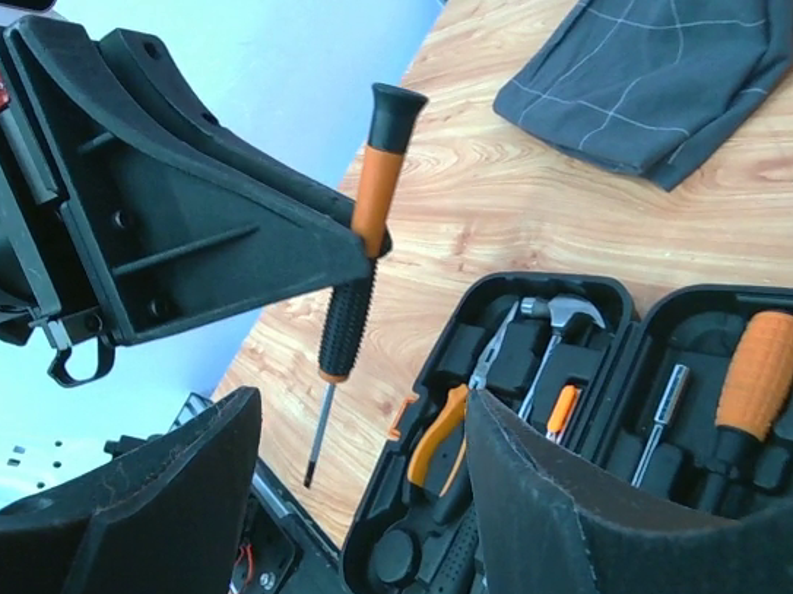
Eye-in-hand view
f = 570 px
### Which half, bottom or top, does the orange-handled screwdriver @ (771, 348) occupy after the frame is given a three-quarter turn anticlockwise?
Bottom

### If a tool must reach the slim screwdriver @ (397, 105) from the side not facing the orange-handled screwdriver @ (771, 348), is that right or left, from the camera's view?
Left

